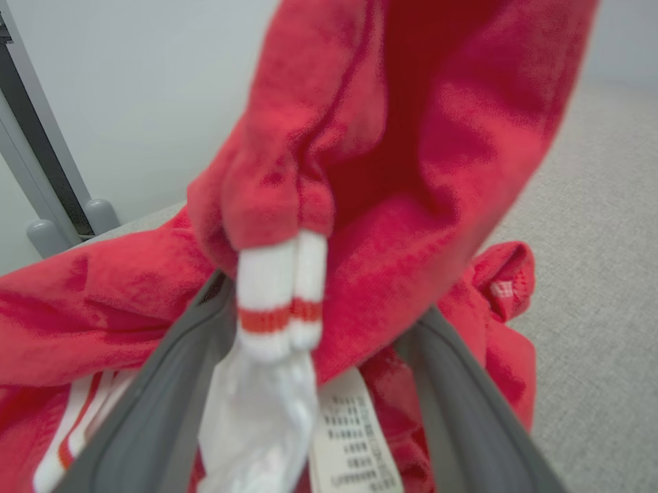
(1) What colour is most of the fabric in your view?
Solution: Red
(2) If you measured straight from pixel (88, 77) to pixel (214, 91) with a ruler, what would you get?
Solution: 18.0 cm
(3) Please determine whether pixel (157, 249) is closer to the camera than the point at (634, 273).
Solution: yes
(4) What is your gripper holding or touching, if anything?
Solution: Fabric from a garment is between the gripper's fingers, though it isn't clear whether they are gripping it firmly.
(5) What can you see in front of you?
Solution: A crumpled garment with striped ribbed trim and a printed label is bunched up between two gripper fingers, over a speckled grey surface with a pale wall or panel behind it.
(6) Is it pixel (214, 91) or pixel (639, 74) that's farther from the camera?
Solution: pixel (639, 74)
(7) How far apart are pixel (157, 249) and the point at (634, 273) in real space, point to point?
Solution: 27.1 cm
